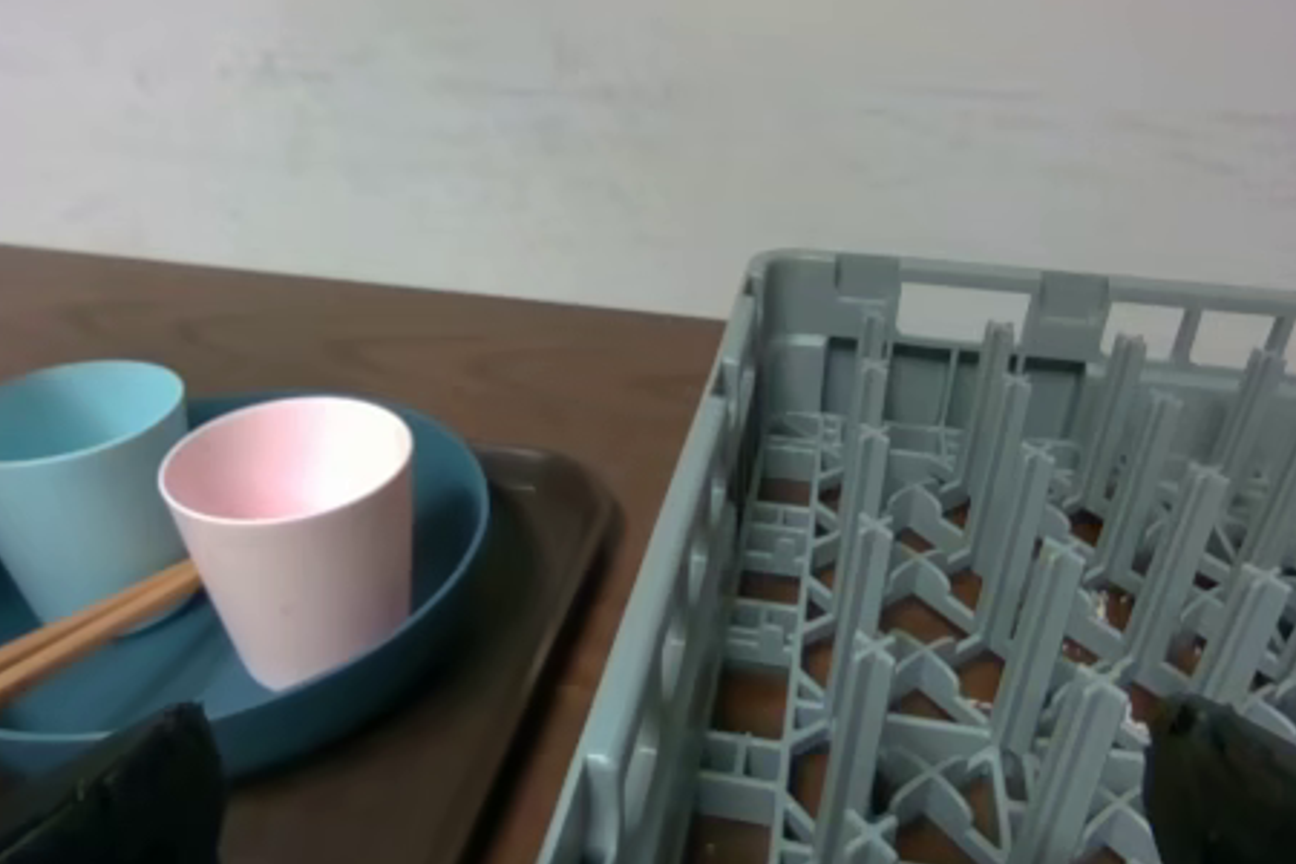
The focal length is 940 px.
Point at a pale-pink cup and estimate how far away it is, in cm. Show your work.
Location: (283, 482)
Edges: (259, 405), (370, 643)
Size in the image = sqrt((370 - 259)^2 + (643 - 405)^2) = 263 px
True size ≈ 8.9 cm
Depth = focal length * true size / size in the image = 940 * 8.9 / 263 = 31.8 cm
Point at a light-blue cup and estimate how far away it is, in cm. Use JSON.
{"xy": [110, 410], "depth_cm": 34.1}
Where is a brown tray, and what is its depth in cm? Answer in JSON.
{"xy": [347, 828], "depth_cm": 28.3}
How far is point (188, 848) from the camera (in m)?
0.090
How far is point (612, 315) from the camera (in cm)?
63.3
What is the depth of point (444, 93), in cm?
59.8
